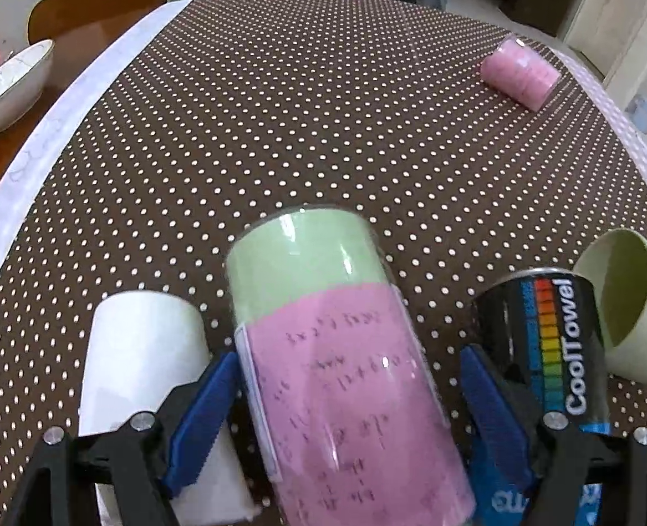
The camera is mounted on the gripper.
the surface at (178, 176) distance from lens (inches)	8.2
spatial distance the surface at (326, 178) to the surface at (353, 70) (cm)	14.9
